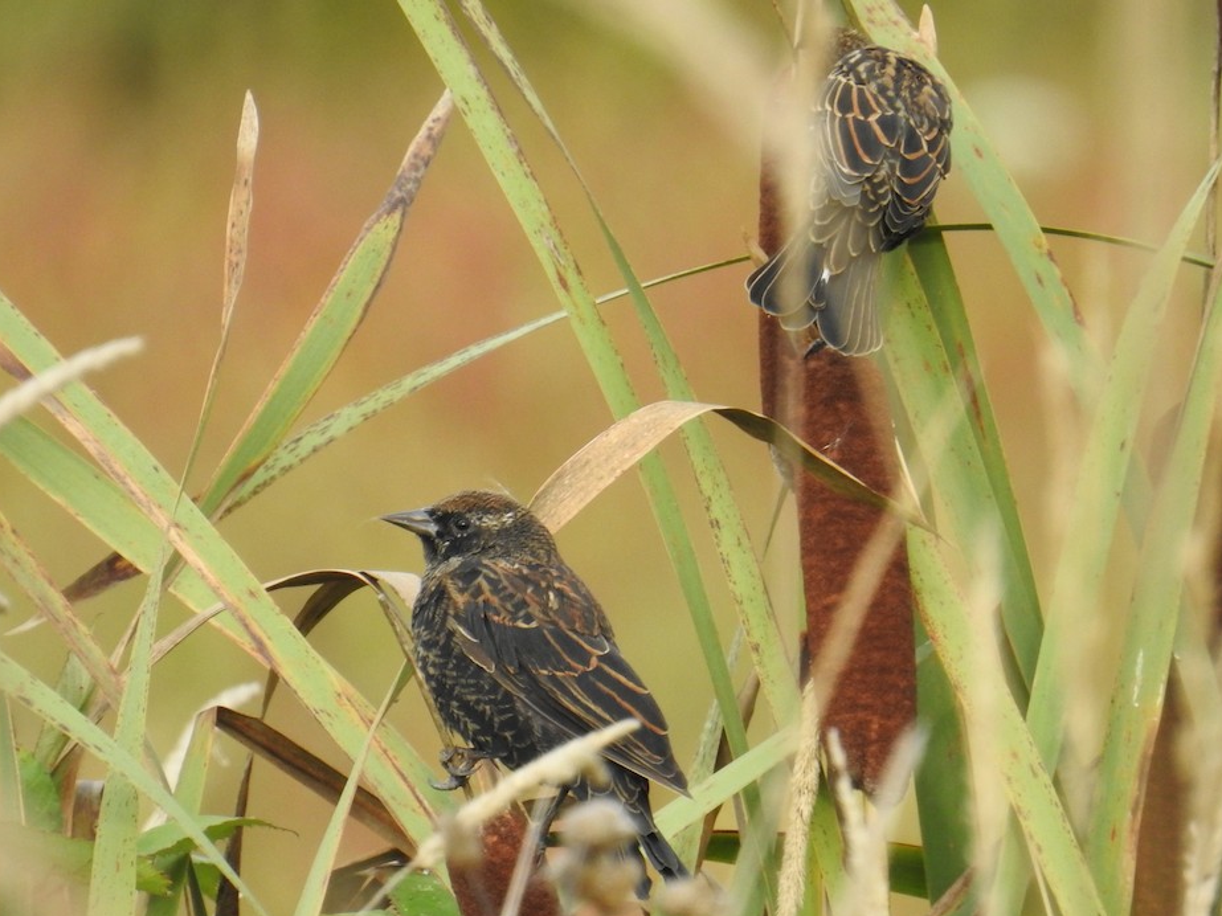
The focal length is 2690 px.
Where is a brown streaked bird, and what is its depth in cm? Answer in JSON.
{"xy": [530, 654], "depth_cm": 112.6}
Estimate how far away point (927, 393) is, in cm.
85.8
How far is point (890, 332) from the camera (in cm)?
86.3
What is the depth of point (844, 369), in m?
0.856
